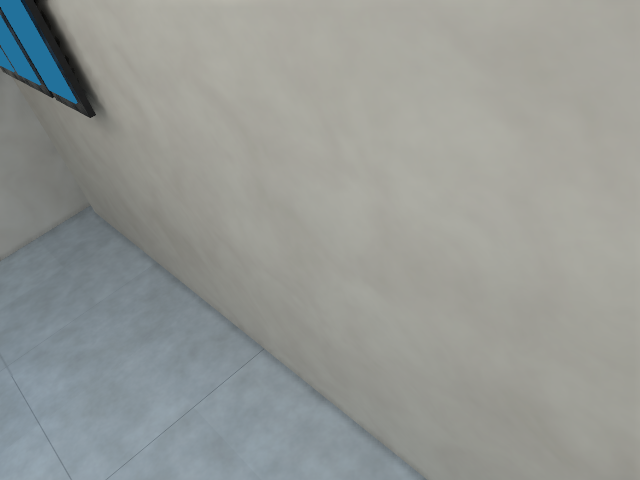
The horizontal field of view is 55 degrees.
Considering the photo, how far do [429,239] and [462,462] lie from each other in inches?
37.94

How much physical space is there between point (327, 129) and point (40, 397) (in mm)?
2617

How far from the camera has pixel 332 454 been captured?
250.4 cm

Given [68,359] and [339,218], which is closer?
[339,218]

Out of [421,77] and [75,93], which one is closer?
[421,77]

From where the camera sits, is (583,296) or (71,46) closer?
(583,296)

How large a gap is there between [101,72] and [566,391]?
204.6 centimetres

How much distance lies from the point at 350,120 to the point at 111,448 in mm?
2230

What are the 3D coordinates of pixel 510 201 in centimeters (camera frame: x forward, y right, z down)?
(105.5, 33.0, -6.7)

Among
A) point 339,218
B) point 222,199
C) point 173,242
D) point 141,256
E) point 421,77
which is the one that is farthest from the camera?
point 141,256

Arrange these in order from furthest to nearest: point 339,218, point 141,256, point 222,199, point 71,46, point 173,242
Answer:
point 141,256, point 173,242, point 71,46, point 222,199, point 339,218

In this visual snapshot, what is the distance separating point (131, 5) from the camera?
1.801m

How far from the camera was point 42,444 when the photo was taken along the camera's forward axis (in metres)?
2.967

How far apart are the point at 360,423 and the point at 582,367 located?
4.948ft

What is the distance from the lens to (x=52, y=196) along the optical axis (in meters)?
4.536

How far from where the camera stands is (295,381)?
2851 mm

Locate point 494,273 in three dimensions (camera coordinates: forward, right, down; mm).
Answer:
(1213, 348, 67)

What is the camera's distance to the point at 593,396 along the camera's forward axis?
120.3 cm

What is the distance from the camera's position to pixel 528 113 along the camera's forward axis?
912 mm

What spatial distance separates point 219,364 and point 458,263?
6.664 feet

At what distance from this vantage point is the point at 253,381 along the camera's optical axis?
9.579 feet

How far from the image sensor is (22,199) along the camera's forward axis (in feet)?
14.452

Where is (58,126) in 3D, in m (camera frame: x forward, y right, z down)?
(3.741, -1.606, -0.697)
